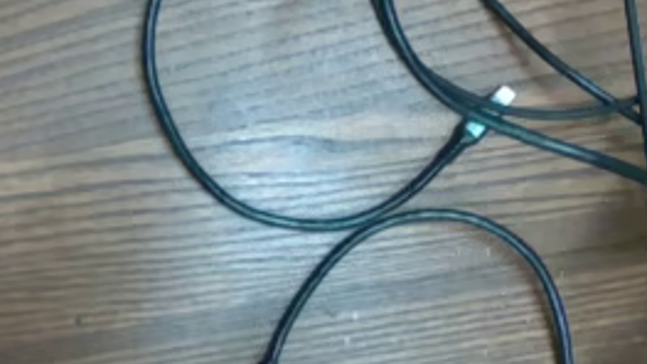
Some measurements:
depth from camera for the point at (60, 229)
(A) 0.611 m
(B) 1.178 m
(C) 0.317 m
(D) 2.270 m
(C)

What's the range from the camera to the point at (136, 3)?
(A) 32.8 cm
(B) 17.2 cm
(A)

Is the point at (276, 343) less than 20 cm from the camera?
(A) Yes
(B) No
(B)

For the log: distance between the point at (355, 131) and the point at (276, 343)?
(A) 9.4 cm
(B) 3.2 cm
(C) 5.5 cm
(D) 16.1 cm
(A)

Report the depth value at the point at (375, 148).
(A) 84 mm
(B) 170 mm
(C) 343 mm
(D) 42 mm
(C)

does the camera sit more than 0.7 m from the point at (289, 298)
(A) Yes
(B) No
(B)

